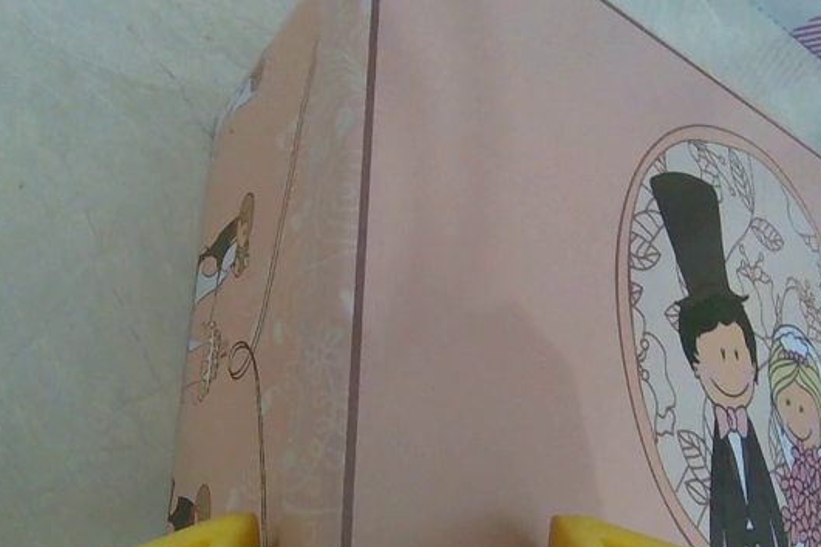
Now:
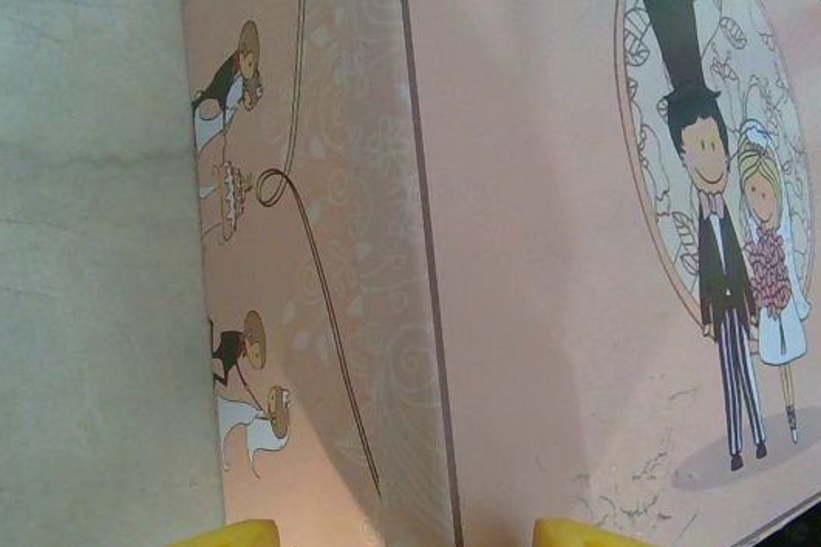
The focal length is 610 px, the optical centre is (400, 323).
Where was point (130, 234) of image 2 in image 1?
out of view
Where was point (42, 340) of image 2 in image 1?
out of view
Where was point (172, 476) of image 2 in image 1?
out of view
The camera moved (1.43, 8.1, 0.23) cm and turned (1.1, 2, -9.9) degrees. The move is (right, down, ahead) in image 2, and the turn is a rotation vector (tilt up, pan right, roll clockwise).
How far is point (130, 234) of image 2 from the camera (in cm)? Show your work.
Match in image 1: out of view, so can't triangulate
Estimated depth ≈ 14.5 cm
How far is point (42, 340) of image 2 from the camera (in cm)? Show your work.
Match in image 1: out of view, so can't triangulate
Estimated depth ≈ 13.1 cm
